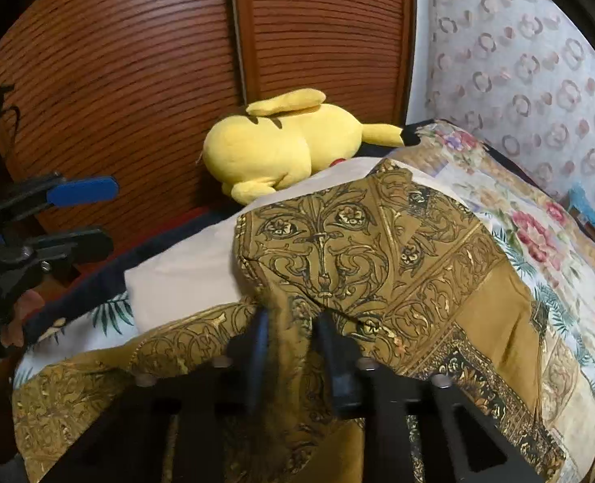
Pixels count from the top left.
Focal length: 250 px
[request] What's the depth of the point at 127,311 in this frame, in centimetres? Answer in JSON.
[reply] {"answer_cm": 15.6}
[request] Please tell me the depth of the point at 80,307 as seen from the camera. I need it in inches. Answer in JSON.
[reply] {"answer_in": 15.7}
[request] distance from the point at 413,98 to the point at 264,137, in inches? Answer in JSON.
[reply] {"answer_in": 71.5}
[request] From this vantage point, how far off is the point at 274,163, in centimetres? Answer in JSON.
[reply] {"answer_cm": 46.2}
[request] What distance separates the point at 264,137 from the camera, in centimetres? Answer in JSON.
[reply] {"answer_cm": 46.0}
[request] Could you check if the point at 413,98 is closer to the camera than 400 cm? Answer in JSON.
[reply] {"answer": true}
